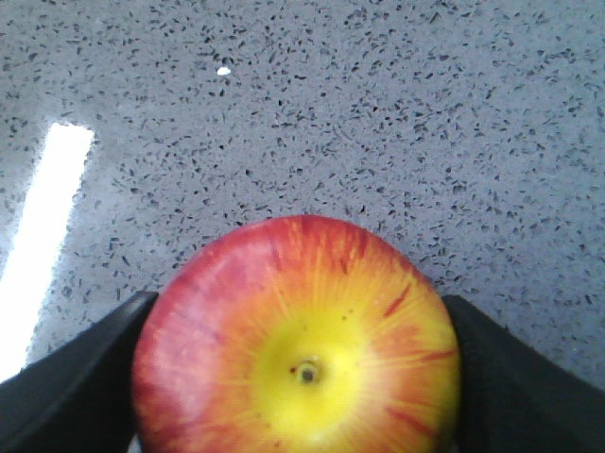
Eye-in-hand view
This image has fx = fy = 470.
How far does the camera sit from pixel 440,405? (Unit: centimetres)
8.8 cm

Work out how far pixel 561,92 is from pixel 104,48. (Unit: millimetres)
169 mm

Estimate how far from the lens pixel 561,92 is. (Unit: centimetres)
17.6 cm

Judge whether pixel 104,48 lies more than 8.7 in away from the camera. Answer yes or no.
No

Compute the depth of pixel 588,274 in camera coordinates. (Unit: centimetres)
16.2 cm

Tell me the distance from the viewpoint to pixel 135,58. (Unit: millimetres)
169 mm

